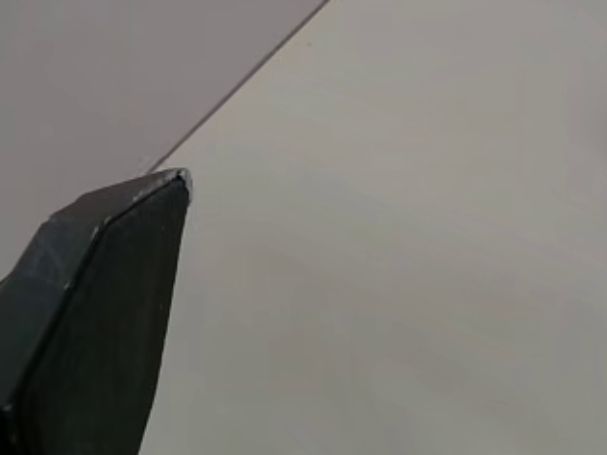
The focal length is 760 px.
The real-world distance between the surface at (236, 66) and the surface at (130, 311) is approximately 21.8 cm.
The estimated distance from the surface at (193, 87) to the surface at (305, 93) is 4.6 cm.
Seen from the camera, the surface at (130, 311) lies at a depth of 8.2 cm.
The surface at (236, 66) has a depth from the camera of 28.8 cm.
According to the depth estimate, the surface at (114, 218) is 8.0 cm from the camera.
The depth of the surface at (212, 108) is 28.0 cm.
